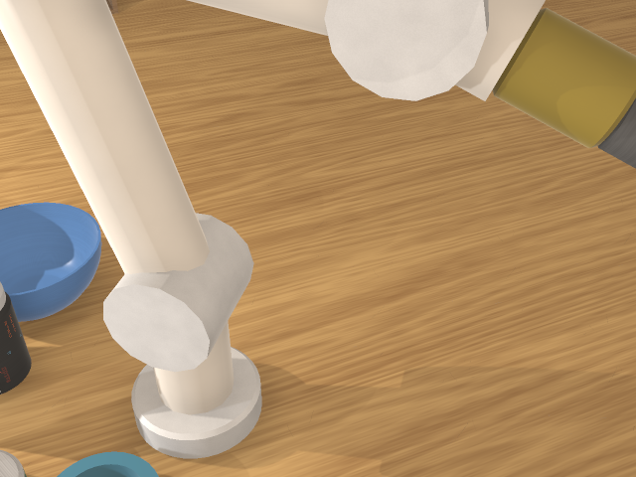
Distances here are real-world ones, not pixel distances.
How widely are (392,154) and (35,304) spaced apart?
0.58 metres

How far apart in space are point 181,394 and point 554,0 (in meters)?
1.43

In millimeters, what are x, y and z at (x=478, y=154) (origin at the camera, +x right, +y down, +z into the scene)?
(251, -131, 1120)

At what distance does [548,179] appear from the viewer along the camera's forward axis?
3.486 feet

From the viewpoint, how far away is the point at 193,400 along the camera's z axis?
0.66m

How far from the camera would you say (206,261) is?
0.59m

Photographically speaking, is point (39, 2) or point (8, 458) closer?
point (39, 2)

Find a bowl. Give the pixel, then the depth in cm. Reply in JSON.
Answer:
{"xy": [47, 256], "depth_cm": 89.0}

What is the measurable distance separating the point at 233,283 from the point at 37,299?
0.868 ft

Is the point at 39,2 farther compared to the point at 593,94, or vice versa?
the point at 39,2

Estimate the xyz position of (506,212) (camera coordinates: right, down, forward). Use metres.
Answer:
(0.261, -0.036, 0.994)

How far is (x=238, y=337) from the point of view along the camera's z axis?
79.9 centimetres

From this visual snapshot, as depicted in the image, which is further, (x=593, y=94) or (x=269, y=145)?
(x=269, y=145)

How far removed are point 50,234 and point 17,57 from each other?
43.6 cm

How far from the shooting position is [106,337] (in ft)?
2.62

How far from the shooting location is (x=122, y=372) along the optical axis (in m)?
0.76

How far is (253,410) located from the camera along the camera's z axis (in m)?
0.68

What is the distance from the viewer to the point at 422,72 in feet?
1.41
